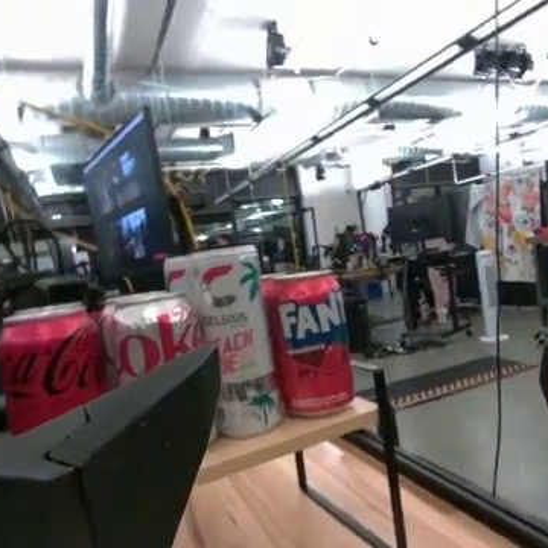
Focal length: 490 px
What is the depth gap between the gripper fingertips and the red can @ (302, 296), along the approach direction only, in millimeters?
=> 286 millimeters.
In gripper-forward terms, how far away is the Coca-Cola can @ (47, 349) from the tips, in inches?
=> 7.8 inches.
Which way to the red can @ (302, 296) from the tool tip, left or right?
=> Left.
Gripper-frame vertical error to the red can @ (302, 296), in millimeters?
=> 106 millimeters down.
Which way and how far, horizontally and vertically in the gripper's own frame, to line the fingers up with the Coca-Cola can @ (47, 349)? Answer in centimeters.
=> 21.2 centimeters to the left, then 10.8 centimeters down.
